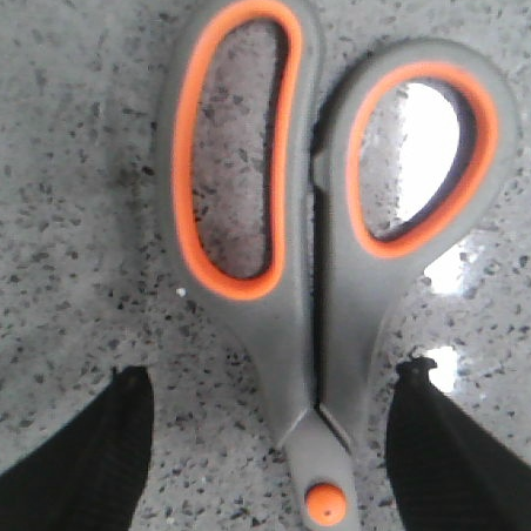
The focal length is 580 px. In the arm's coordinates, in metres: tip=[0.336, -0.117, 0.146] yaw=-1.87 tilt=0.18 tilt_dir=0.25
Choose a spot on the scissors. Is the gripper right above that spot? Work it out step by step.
Scissors: at (313, 349)
Where the gripper would land: (279, 362)
Offset right in the image ≈ 0.009 m
Offset up in the image ≈ 0.003 m
Image right, in the arm's axes = (cos(yaw), sin(yaw)) = (cos(-1.87), sin(-1.87)) = (-0.295, -0.956)
Image up, in the arm's axes = (-sin(yaw), cos(yaw)) = (0.956, -0.295)
Move = offset right × image right + offset up × image up = 0.009 × (-0.295, -0.956) + 0.003 × (0.956, -0.295) = (0.000, -0.009) m
Target = tip + move = (0.336, -0.117) + (0.000, -0.009) = (0.336, -0.126) m
Distance to move = √(0.000² + (-0.009)²) = 0.009 m
Lined up (within 0.02 m)? 0.009 < 0.02, so yes
